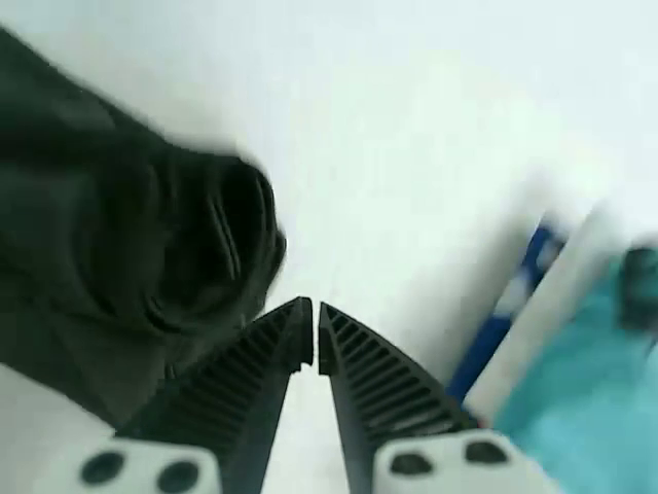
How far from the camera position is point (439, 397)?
92mm

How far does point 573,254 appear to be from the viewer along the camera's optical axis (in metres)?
0.221

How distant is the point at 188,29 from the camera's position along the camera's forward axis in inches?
9.38

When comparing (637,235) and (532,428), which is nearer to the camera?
(532,428)

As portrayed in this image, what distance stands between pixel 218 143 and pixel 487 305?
0.168 metres

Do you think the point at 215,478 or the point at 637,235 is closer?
the point at 215,478

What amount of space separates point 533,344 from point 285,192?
5.54 inches

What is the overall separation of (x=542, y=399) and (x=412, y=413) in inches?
4.80

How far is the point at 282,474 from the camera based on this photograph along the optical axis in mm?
235

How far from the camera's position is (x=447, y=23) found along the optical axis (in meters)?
0.259

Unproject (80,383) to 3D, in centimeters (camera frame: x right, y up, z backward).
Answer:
(-12.1, -6.4, -21.8)

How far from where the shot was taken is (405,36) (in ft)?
0.835

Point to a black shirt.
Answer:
(114, 247)

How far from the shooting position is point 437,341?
9.85 inches

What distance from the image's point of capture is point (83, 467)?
0.071m

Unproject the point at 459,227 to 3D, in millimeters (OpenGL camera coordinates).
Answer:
(65, 11, -255)

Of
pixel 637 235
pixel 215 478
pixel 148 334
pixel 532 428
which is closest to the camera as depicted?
pixel 215 478

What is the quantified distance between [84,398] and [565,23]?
1.066ft
